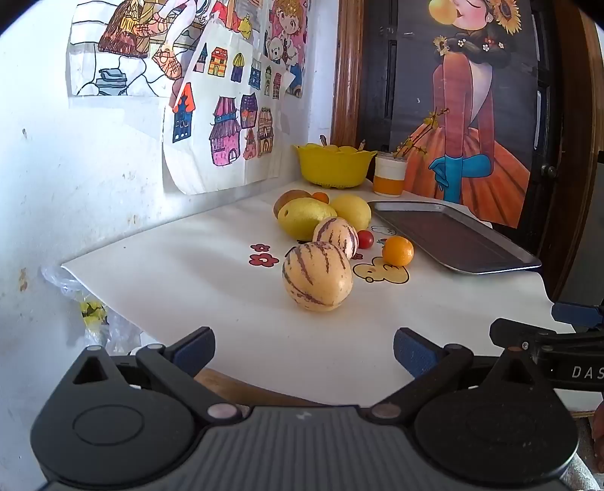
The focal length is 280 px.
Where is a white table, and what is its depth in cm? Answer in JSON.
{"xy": [188, 286], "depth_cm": 21.1}
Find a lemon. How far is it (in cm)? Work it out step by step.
Position in the image: (352, 210)
Endpoints: (336, 196), (369, 222)
Apparent span = sqrt((369 - 336)^2 + (222 - 196)^2) = 42 px
True span: about 5.6 cm
Depth = focal length * true span / apparent span = 280 * 5.6 / 42 = 37.3 cm
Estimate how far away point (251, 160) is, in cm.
47.4
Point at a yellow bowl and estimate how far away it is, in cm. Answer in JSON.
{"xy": [334, 164], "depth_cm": 61.7}
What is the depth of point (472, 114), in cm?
77.7
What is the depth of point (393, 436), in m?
0.050
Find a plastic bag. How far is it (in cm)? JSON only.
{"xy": [87, 302], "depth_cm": 19.2}
